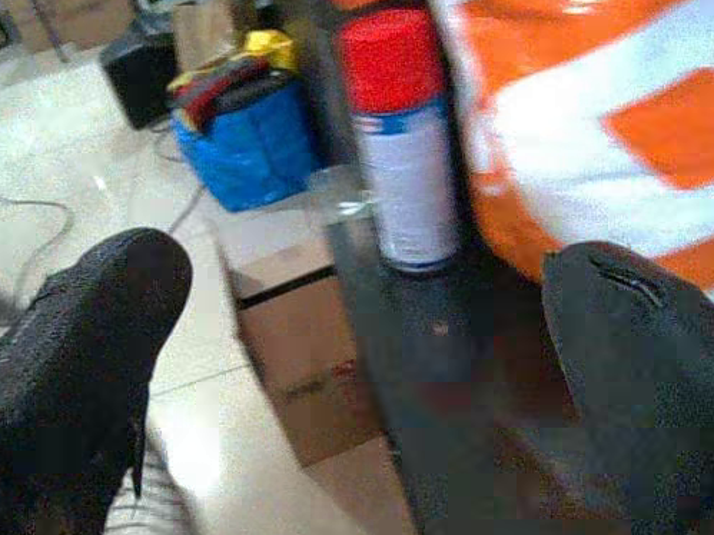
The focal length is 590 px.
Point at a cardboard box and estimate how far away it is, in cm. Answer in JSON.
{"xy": [296, 332], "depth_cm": 88.9}
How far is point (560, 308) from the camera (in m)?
0.09
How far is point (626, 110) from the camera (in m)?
0.27
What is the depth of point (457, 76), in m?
0.35
